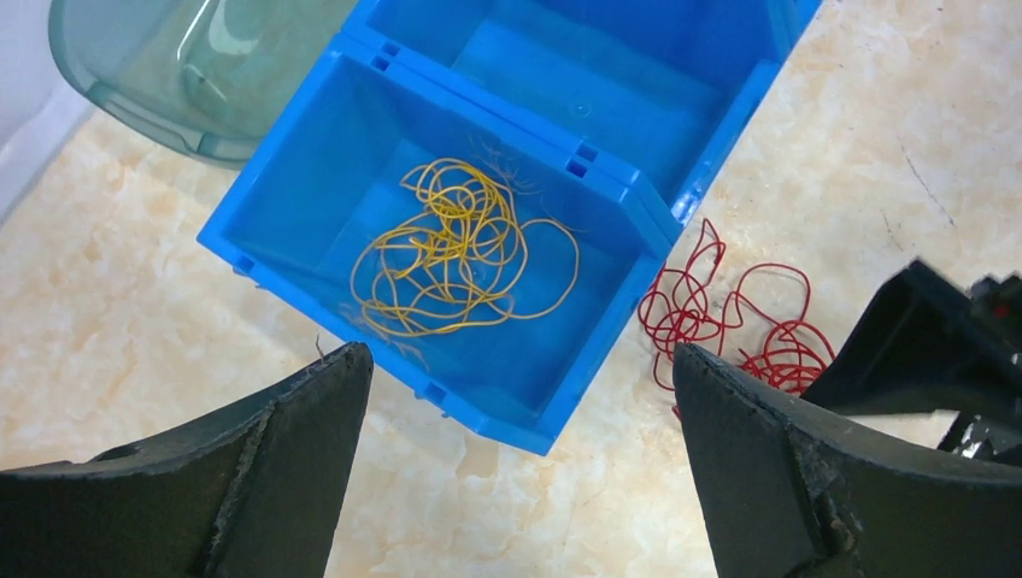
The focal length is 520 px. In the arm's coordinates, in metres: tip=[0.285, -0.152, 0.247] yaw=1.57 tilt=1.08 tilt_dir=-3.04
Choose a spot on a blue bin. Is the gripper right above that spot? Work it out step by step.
Blue bin: at (370, 121)
Spot straight below the gripper: (571, 377)
Error right in the image ~ -0.136 m
Error up in the image ~ 0.178 m
Image right, in the arm's axes = (cos(yaw), sin(yaw)) = (cos(1.57), sin(1.57)) = (0.001, 1.000)
Image up, in the arm's axes = (-sin(yaw), cos(yaw)) = (-1.000, 0.001)
Move = error right * image right + error up * image up = -0.136 * (0.001, 1.000) + 0.178 * (-1.000, 0.001) = (-0.178, -0.136) m
Target = tip + move = (0.285, -0.152) + (-0.178, -0.136) = (0.107, -0.288) m
Distance to move = sqrt((-0.178)**2 + (-0.136)**2) = 0.224 m
Lined up (within 0.02 m)? 0.224 >= 0.02, so no
